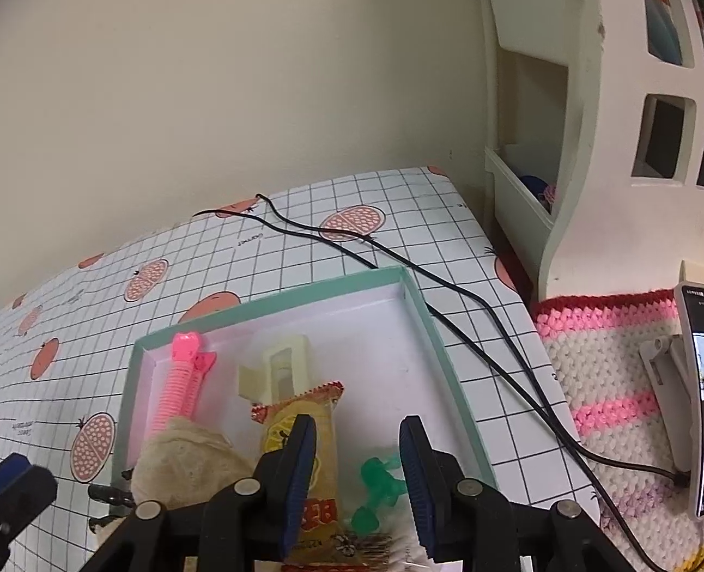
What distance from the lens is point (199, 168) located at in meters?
0.442

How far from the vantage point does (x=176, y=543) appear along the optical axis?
5.4 cm

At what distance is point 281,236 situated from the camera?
357 millimetres

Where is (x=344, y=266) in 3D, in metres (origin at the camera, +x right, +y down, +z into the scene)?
(-0.007, -0.018, 0.302)

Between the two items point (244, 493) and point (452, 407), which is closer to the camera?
point (244, 493)

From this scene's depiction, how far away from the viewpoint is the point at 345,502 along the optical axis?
0.127m

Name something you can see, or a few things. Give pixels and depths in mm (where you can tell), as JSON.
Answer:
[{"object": "crocheted mat", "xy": [615, 365], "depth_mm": 191}, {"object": "teal-rimmed white box", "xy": [435, 345], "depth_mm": 201}, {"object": "pink hair clip", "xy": [180, 388], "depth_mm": 205}, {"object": "stand", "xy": [672, 406]}, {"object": "cream clip", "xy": [277, 371], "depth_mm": 196}, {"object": "yellow snack packet", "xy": [325, 455], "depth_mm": 134}]

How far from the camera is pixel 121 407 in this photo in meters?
0.193

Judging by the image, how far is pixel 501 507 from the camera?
6.1 cm

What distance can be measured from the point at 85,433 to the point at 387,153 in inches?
19.62

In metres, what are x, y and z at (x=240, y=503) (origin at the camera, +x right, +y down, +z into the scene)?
(-0.027, 0.050, 0.064)

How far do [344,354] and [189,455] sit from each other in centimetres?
13.5

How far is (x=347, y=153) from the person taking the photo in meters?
0.453

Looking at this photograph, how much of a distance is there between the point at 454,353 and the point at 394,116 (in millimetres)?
345

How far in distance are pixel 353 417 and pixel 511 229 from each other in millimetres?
346

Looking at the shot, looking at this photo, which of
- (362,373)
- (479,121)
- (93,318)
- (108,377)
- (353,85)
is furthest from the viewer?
(479,121)

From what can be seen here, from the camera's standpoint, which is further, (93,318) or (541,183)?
(541,183)

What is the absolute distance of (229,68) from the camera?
352 mm
